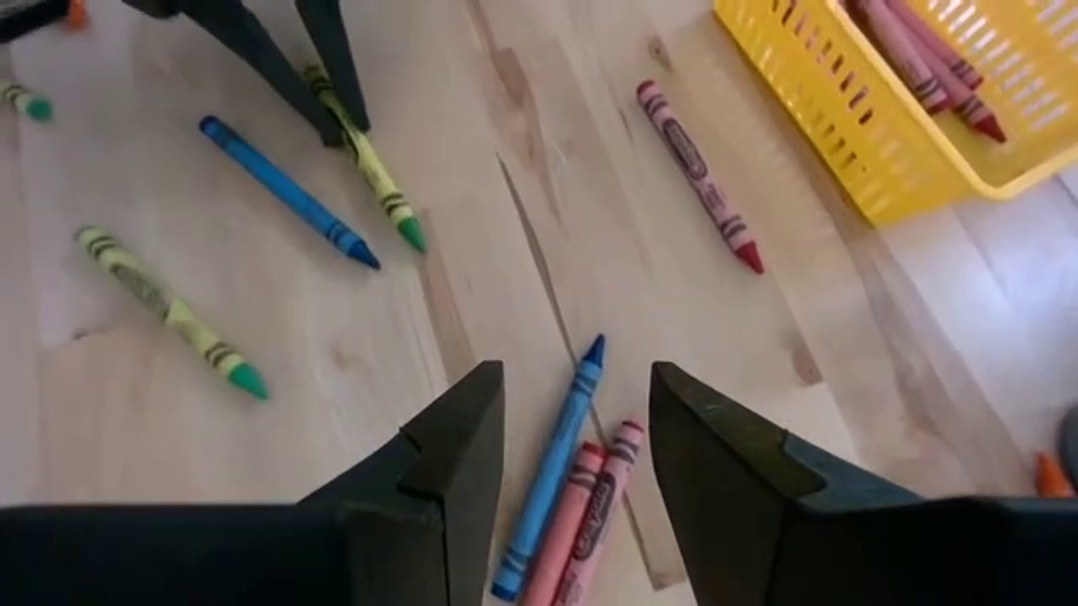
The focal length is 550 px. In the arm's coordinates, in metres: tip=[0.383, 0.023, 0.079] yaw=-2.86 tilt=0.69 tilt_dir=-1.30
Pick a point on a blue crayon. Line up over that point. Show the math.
Blue crayon: at (556, 446)
Going straight down, the gripper lands at: (565, 430)
Offset right in the image ≈ -0.003 m
Offset up in the image ≈ -0.005 m
Image right, in the arm's axes = (cos(yaw), sin(yaw)) = (cos(-2.86), sin(-2.86)) = (-0.961, -0.278)
Image up, in the arm's axes = (-sin(yaw), cos(yaw)) = (0.278, -0.961)
Move = offset right × image right + offset up × image up = -0.003 × (-0.961, -0.278) + (-0.005) × (0.278, -0.961) = (0.001, 0.006) m
New position = tip + move = (0.383, 0.023) + (0.001, 0.006) = (0.384, 0.029) m
Distance to move = √(0.001² + 0.006²) = 0.006 m
Lined up before the move (within 0.02 m)? 0.006 < 0.02, so yes
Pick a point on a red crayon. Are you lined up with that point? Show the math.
Red crayon: at (699, 169)
Going straight down, the gripper lands at: (565, 430)
Offset right in the image ≈ 0.055 m
Offset up in the image ≈ 0.101 m
Image right, in the arm's axes = (cos(yaw), sin(yaw)) = (cos(-2.86), sin(-2.86)) = (-0.961, -0.278)
Image up, in the arm's axes = (-sin(yaw), cos(yaw)) = (0.278, -0.961)
Move = offset right × image right + offset up × image up = 0.055 × (-0.961, -0.278) + 0.101 × (0.278, -0.961) = (-0.025, -0.112) m
New position = tip + move = (0.383, 0.023) + (-0.025, -0.112) = (0.358, -0.089) m
Distance to move = √((-0.025)² + (-0.112)²) = 0.115 m
Lined up (within 0.02 m)? 0.115 ≥ 0.02, so no
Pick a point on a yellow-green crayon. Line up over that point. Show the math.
Yellow-green crayon: at (364, 160)
Going straight down, the gripper lands at: (565, 430)
Offset right in the image ≈ -0.076 m
Offset up in the image ≈ 0.100 m
Image right, in the arm's axes = (cos(yaw), sin(yaw)) = (cos(-2.86), sin(-2.86)) = (-0.961, -0.278)
Image up, in the arm's axes = (-sin(yaw), cos(yaw)) = (0.278, -0.961)
Move = offset right × image right + offset up × image up = -0.076 × (-0.961, -0.278) + 0.100 × (0.278, -0.961) = (0.101, -0.075) m
New position = tip + move = (0.383, 0.023) + (0.101, -0.075) = (0.484, -0.052) m
Distance to move = √(0.101² + (-0.075)²) = 0.126 m
Lined up before the move (within 0.02 m)? 0.126 ≥ 0.02, so no
